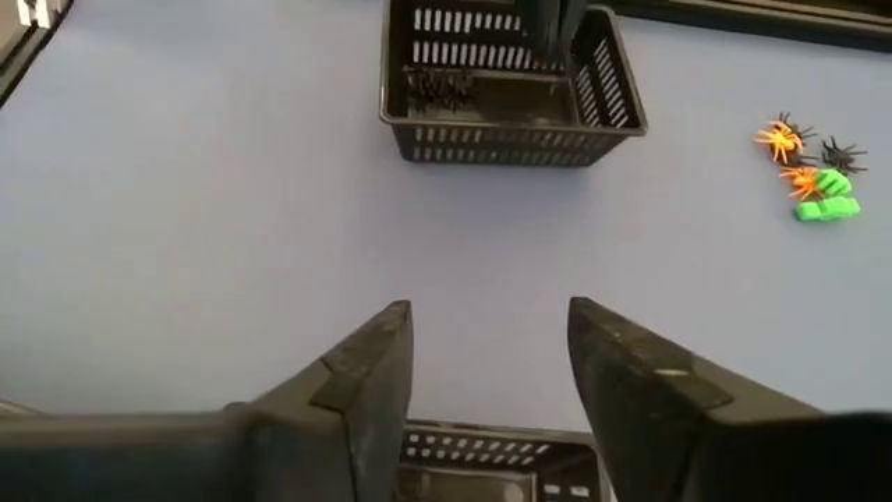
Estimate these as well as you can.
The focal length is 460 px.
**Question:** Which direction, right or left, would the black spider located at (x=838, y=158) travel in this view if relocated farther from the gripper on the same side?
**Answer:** right

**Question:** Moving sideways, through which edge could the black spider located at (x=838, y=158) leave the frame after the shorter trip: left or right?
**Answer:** right

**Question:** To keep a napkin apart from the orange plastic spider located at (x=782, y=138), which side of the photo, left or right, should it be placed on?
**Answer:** left

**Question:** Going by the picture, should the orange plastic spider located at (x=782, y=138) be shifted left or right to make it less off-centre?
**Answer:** left

